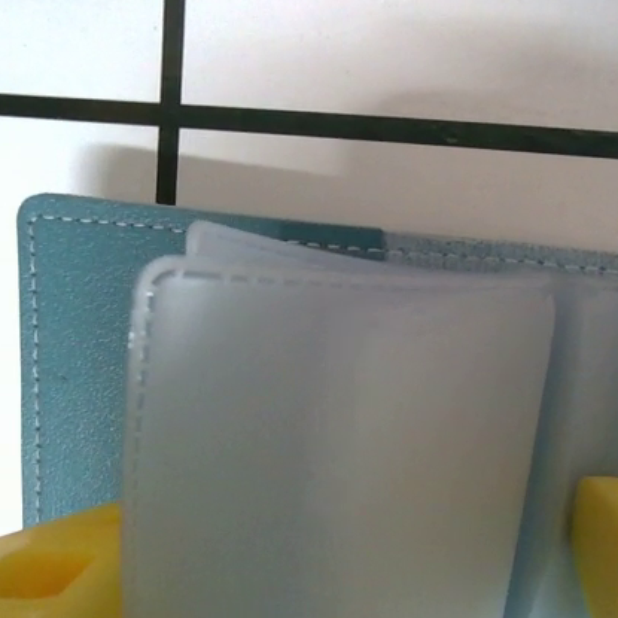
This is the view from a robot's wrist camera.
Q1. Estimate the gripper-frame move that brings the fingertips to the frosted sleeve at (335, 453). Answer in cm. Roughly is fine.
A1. left: 1, up: 3 and back: 2

